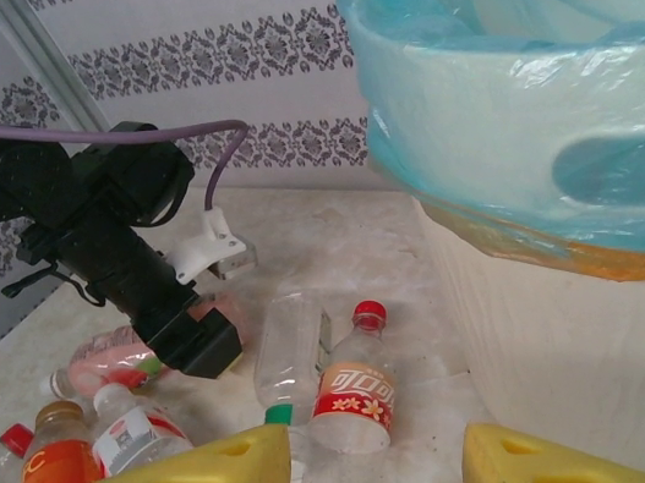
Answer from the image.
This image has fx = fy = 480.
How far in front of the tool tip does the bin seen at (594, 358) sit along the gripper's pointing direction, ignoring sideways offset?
About 117 millimetres.
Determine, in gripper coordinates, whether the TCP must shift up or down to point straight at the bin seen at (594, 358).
Down.
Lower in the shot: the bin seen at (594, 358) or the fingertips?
The fingertips.
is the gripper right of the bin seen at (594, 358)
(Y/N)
N.
